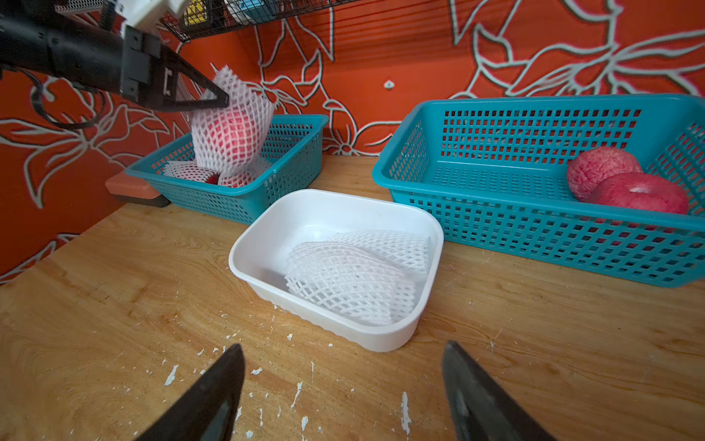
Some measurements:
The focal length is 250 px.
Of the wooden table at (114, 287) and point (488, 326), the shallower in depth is point (488, 326).
